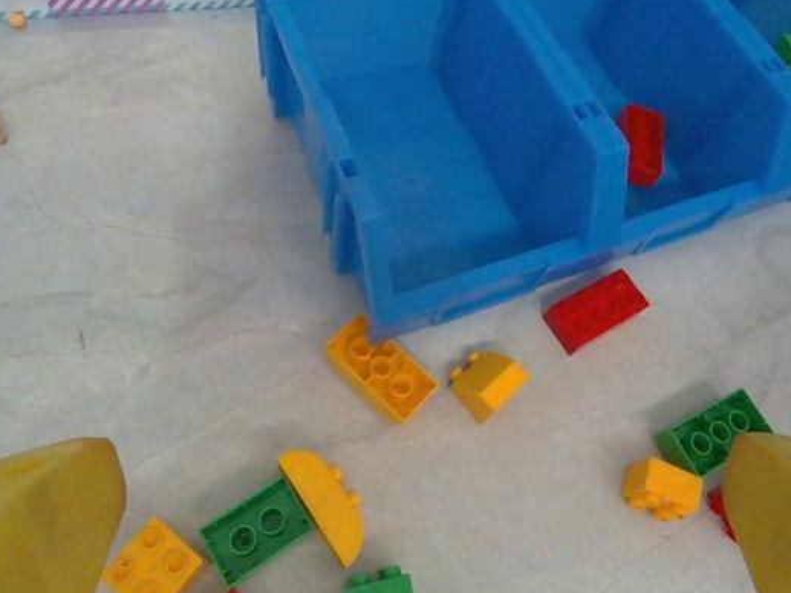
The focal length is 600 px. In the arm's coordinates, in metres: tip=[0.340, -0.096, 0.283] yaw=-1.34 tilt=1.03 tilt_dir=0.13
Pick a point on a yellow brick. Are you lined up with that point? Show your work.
Yellow brick: pixel (380, 367)
Going straight down, the gripper lands at: (333, 576)
Error right in the image ~ 0.019 m
Error up in the image ~ 0.107 m
Image right, in the arm's axes = (cos(yaw), sin(yaw)) = (cos(-1.34), sin(-1.34)) = (0.229, -0.973)
Image up, in the arm's axes = (-sin(yaw), cos(yaw)) = (0.973, 0.229)
Move = error right * image right + error up * image up = 0.019 * (0.229, -0.973) + 0.107 * (0.973, 0.229) = (0.108, 0.006) m
New position = tip + move = (0.340, -0.096) + (0.108, 0.006) = (0.448, -0.090) m
Length of the move = sqrt(0.108**2 + 0.006**2) = 0.108 m
Lined up (within 0.02 m)? 0.108 >= 0.02, so no
